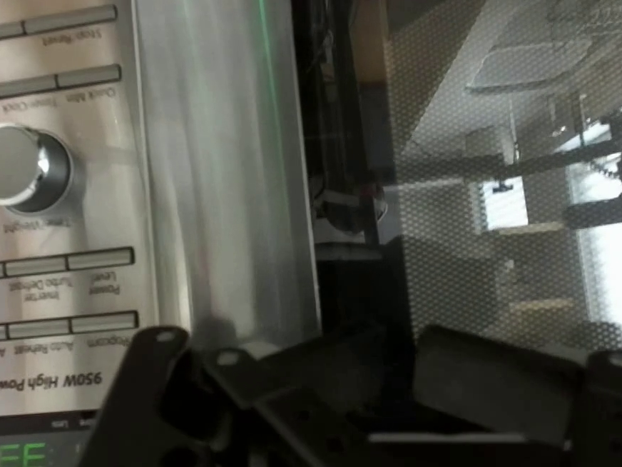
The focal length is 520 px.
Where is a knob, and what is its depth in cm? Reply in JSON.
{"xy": [20, 159], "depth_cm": 16.3}
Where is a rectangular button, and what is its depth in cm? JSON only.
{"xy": [112, 322], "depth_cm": 16.8}
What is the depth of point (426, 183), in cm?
16.7
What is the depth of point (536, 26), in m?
0.168
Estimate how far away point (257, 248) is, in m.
0.161
